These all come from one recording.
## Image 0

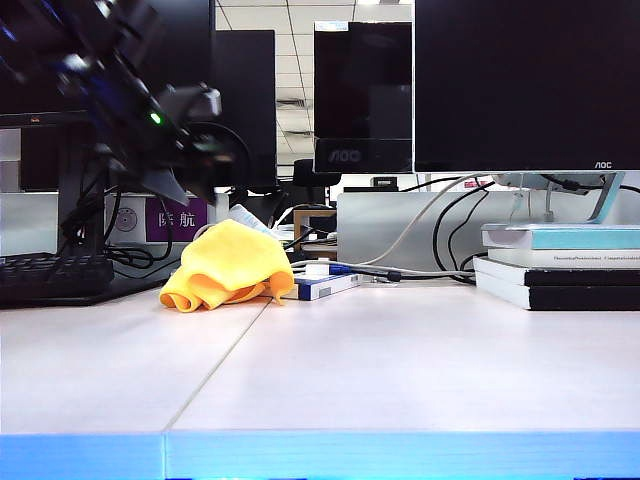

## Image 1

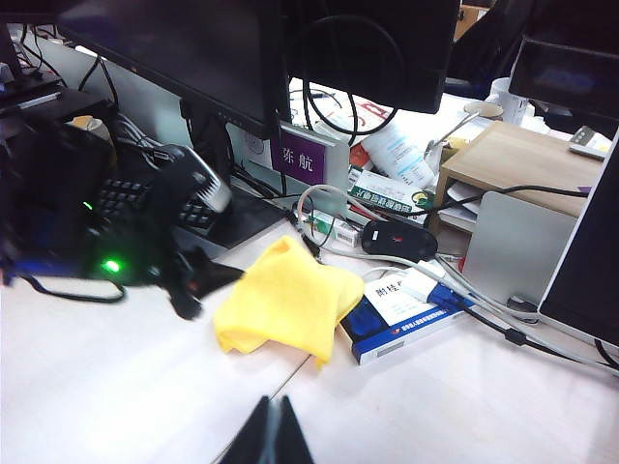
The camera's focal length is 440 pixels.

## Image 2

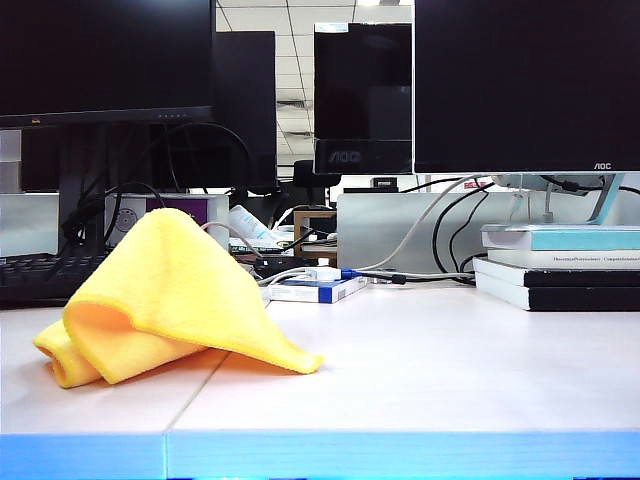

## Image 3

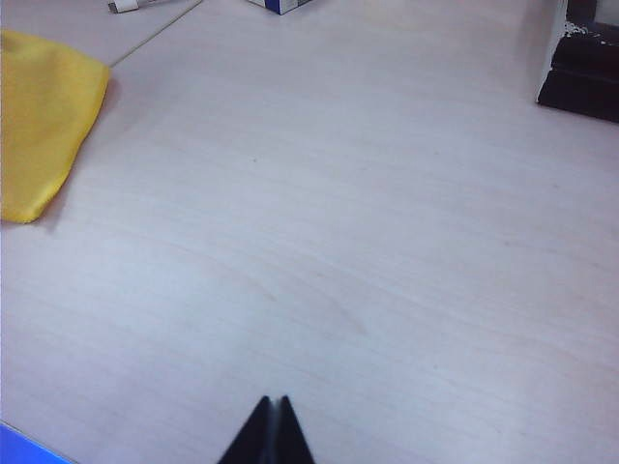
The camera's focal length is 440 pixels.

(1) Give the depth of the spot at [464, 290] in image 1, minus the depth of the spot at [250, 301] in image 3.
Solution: 0.383 m
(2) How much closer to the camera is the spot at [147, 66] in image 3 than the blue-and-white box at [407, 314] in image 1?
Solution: 0.204 m
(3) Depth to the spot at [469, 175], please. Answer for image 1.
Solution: 0.616 m
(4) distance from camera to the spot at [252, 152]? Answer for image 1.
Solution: 0.751 m
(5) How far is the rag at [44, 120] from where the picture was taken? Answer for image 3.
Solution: 0.282 m
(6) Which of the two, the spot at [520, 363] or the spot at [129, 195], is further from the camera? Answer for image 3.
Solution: the spot at [129, 195]
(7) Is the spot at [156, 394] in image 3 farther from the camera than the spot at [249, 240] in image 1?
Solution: no
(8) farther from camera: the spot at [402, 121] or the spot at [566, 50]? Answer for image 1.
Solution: the spot at [402, 121]
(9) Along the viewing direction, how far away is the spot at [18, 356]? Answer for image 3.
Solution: 0.199 m
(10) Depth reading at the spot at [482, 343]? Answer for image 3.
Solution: 0.205 m
